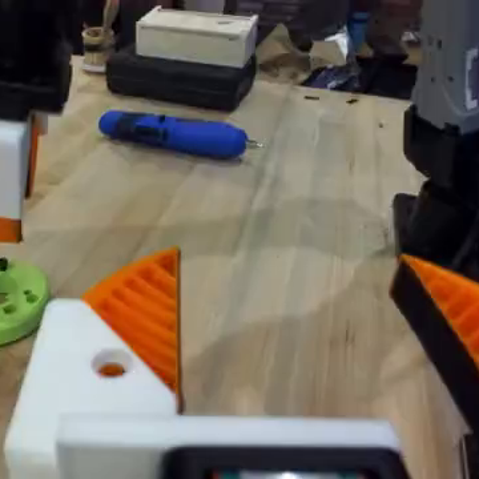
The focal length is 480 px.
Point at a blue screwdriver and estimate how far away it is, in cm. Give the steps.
Position in the image: (218, 140)
Endpoints: (100, 120), (259, 147)
Size in the image = √((259 - 100)² + (147 - 120)²) = 161 px
Actual size ≈ 22.5 cm
Distance from the camera = focal length · actual size / size in the image = 480 · 22.5 / 161 = 67.1 cm
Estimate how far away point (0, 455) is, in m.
0.298
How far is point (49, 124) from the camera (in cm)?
72.5
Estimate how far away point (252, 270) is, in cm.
45.6
